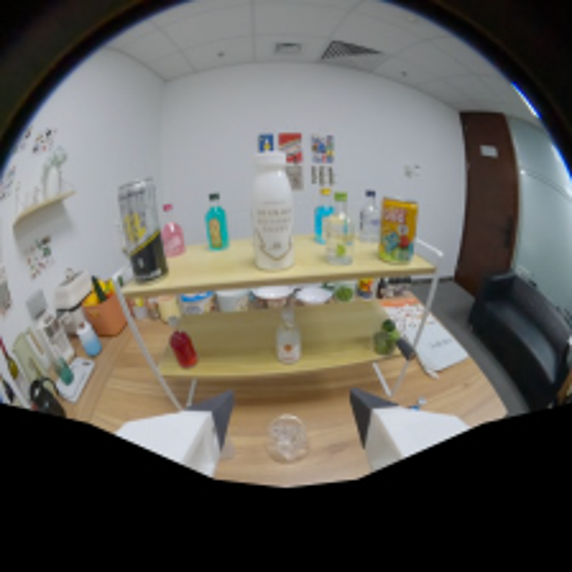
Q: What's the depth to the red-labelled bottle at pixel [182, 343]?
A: ~33.1 centimeters
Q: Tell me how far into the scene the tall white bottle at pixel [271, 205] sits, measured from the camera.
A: ~24.7 centimeters
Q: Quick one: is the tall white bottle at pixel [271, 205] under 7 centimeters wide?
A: yes
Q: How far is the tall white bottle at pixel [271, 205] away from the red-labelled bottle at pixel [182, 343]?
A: ~25.7 centimeters
